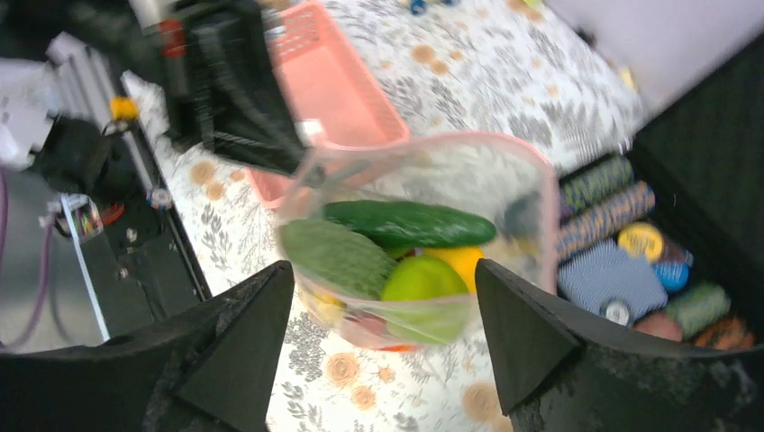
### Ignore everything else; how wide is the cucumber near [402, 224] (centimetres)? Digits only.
3.4

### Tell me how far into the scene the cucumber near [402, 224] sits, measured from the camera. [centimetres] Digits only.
28.4

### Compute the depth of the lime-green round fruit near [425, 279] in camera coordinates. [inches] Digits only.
11.4

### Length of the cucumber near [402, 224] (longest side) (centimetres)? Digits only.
11.6

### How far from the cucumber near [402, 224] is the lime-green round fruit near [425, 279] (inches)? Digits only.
1.8

